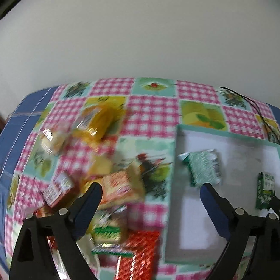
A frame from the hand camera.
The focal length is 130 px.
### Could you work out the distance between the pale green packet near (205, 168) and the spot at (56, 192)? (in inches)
~10 in

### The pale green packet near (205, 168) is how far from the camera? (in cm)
~18 cm

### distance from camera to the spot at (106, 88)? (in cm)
~35 cm

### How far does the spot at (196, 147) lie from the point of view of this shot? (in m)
~0.23 m

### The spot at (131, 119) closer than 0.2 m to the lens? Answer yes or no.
no

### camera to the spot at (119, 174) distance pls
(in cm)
~18 cm

